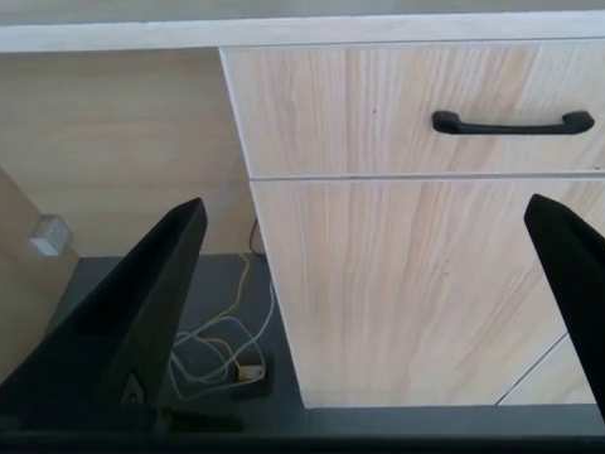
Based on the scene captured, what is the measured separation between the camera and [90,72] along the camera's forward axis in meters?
0.88

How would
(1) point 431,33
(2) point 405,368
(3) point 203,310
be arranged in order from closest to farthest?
(1) point 431,33
(2) point 405,368
(3) point 203,310

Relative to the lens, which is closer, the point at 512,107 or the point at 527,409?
the point at 512,107

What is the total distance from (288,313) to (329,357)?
0.18m

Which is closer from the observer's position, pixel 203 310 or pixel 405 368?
pixel 405 368

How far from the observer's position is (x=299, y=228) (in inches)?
18.99

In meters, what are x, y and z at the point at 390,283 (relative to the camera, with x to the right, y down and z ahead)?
(0.125, 0.080, 0.585)

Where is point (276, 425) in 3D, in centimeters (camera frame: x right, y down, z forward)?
(-6.3, 49.8, 104.7)

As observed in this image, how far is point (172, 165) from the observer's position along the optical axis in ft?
3.50

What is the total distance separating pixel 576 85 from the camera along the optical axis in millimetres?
312

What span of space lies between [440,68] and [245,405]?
100.5 centimetres

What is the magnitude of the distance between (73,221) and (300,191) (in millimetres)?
1072

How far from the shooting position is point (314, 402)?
0.99 meters

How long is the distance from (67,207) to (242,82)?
1.09m

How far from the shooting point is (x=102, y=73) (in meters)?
0.88

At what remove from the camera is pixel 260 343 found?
1.17 meters

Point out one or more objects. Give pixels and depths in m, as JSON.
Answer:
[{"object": "black handle", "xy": [512, 130], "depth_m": 0.335}]

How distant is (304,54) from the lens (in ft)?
0.97
